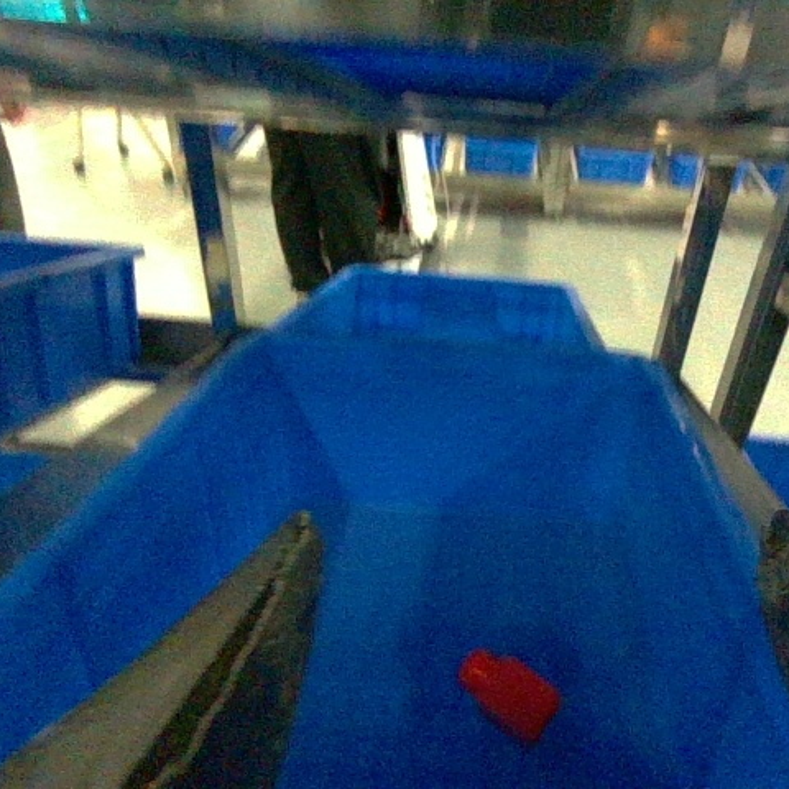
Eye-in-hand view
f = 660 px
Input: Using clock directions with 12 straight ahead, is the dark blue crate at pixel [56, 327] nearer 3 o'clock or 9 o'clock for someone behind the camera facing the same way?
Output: 9 o'clock.
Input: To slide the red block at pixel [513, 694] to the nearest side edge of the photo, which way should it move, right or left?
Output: Right.
